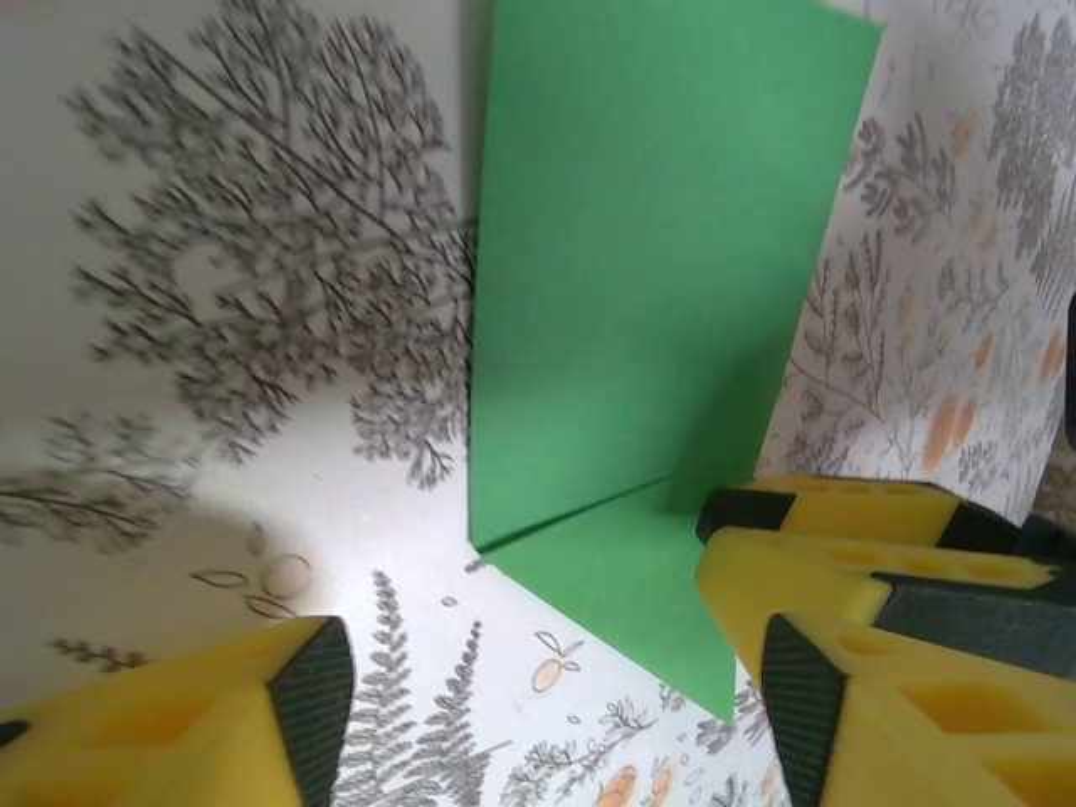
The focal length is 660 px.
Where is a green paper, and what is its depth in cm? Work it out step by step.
Pixel: (626, 579)
Edges: (606, 640), (689, 519)
Span in the image = sqrt((689 - 606)^2 + (640 - 519)^2) = 147 px
True span: about 3.8 cm
Depth = focal length * true span / span in the image = 660 * 3.8 / 147 = 17.1 cm
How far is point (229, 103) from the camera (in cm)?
7.7
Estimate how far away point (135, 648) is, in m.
0.085
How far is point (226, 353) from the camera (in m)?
0.084
